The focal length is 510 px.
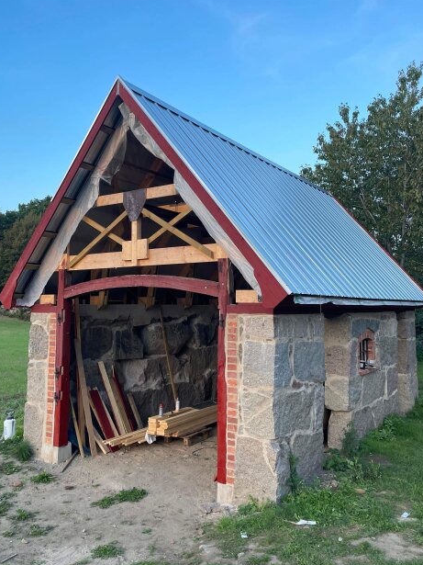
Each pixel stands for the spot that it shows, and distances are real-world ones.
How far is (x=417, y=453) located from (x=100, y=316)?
19.8 ft

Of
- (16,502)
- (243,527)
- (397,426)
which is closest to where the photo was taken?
(243,527)

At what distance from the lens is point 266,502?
602 cm

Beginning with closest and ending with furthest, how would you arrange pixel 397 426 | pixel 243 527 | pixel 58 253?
pixel 243 527
pixel 58 253
pixel 397 426

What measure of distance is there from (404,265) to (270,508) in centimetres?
1502

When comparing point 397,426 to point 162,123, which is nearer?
point 162,123

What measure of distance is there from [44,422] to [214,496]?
10.6ft

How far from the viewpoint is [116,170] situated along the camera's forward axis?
25.1 feet

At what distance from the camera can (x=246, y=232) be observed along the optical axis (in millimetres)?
6127

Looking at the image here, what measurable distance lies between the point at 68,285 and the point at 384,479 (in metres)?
5.62

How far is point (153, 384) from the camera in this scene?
1071 cm

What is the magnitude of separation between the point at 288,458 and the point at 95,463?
3.45 m

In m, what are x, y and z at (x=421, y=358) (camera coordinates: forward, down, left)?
(22.21, 3.33, -9.22)

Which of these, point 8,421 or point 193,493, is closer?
point 193,493

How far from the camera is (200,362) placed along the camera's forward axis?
1209cm

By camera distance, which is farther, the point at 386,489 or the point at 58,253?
the point at 58,253

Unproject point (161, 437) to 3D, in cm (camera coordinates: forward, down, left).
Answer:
(956, 291, 93)

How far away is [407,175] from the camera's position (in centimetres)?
1848

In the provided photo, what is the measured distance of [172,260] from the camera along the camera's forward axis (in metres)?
7.01

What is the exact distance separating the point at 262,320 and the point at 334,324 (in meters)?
2.69

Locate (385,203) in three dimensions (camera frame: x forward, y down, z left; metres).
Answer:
(19.04, -2.99, -6.60)

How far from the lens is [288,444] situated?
640cm

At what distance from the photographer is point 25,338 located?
85.0 feet
